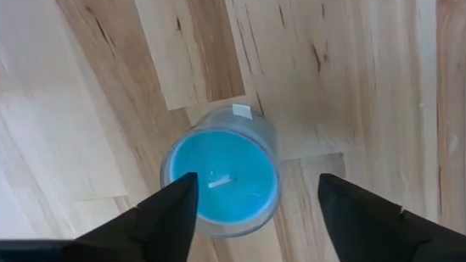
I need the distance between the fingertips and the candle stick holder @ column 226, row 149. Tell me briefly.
2.2 centimetres from the fingertips.

